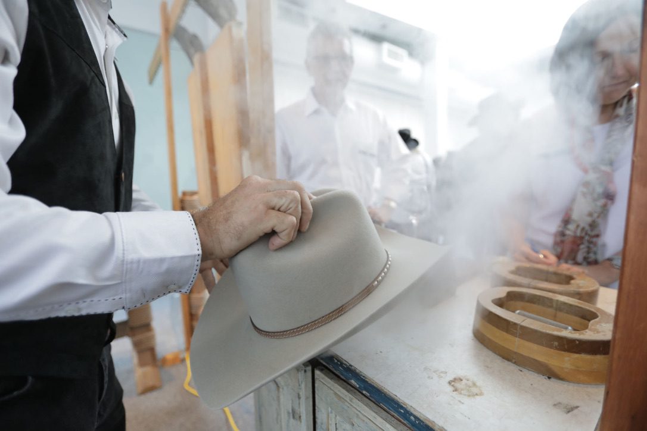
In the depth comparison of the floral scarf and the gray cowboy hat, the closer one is the gray cowboy hat.
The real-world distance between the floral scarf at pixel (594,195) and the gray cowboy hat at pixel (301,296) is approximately 864 mm.
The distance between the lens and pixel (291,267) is 537 mm.
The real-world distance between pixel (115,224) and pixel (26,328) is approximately 220 mm.
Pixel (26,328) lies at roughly 514 mm from the camera.
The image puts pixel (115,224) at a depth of 454 mm.
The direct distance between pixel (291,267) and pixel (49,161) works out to 363 mm.
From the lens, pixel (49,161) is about 511 mm away.
